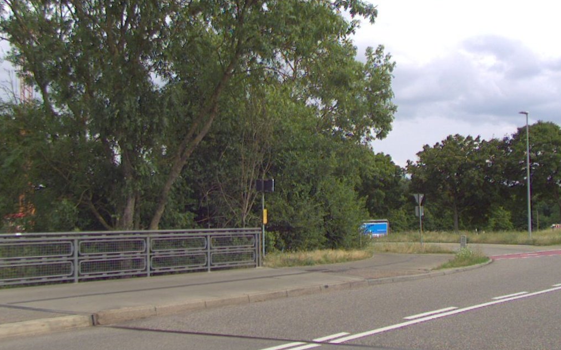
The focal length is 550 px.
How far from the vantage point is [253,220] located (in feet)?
59.1

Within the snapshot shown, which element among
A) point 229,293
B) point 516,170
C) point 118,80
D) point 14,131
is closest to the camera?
point 229,293

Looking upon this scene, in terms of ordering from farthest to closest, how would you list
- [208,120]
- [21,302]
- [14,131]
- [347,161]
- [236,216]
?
[347,161] > [236,216] > [208,120] > [14,131] > [21,302]

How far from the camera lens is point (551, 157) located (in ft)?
204

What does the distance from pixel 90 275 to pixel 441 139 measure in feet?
215

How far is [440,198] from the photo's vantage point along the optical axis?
226 ft

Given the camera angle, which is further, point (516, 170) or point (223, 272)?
point (516, 170)

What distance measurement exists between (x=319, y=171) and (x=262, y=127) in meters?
3.87

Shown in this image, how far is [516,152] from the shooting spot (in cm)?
6501

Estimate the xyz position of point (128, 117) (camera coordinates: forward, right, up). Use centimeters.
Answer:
(1242, -348, 127)

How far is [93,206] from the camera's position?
15174 mm

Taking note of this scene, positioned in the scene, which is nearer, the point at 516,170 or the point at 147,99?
the point at 147,99

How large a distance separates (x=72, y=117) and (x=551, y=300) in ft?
37.8

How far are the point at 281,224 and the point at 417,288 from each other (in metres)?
7.37

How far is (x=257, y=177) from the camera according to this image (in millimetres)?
19454

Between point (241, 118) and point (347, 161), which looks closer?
point (241, 118)

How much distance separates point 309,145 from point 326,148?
3181 millimetres

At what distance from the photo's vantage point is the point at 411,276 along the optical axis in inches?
552

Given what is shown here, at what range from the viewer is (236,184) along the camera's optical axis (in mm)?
18088

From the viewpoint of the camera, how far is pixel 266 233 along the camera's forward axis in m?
17.2

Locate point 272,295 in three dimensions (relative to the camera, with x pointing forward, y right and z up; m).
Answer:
(10.46, -0.16, -2.22)

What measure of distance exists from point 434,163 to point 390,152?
601 centimetres

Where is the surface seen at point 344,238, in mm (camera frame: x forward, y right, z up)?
(20859, 2386, -2313)
